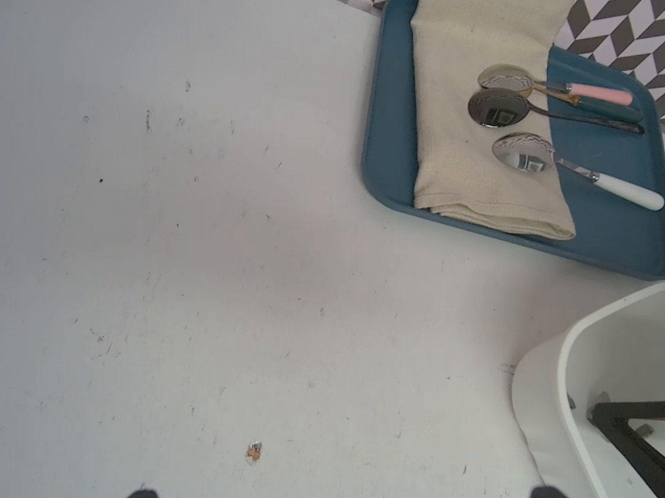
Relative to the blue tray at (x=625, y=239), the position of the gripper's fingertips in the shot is lower.
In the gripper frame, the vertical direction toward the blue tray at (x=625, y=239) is down.
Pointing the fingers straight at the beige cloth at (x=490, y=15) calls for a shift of 17 centimeters to the right and 11 centimeters up.
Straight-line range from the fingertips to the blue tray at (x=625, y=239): 42 centimeters.
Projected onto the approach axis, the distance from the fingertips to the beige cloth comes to 37 centimeters.
